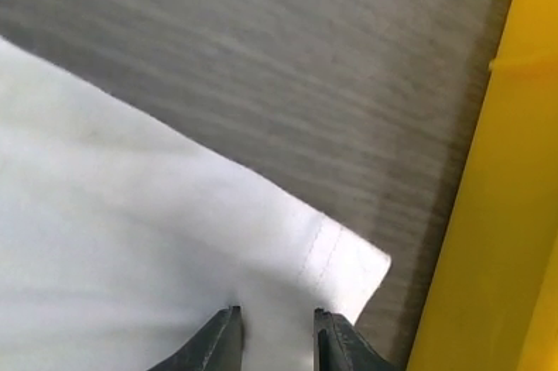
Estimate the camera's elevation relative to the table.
It's 13.5 centimetres up.

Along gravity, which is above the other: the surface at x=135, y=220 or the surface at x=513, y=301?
The surface at x=513, y=301 is higher.

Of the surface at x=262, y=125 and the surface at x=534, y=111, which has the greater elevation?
It's the surface at x=534, y=111.

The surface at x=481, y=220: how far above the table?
Its height is 1.9 centimetres.

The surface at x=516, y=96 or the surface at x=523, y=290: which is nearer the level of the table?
The surface at x=516, y=96 is lower.

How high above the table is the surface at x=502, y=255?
Its height is 3.2 centimetres.

